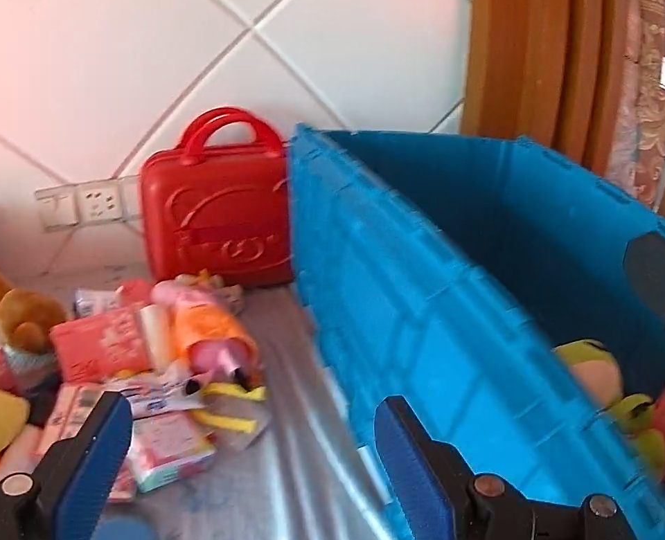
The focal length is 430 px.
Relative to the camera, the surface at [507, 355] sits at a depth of 0.19 m.
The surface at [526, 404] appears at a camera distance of 0.17 m.
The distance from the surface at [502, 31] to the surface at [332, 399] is 0.72 m.
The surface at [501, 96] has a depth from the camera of 0.75 m.
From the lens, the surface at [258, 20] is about 0.62 m away.
